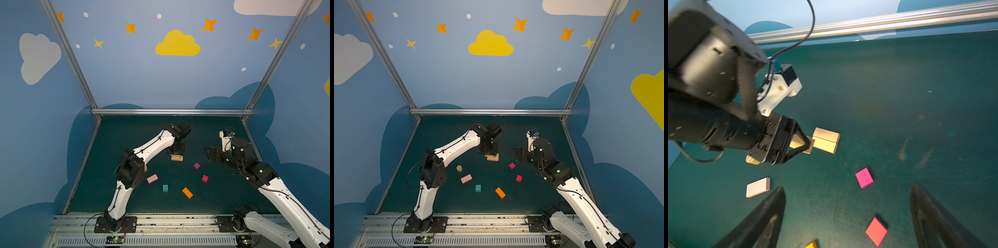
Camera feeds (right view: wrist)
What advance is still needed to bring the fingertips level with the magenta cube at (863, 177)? 160 mm
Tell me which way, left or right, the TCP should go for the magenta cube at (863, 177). right
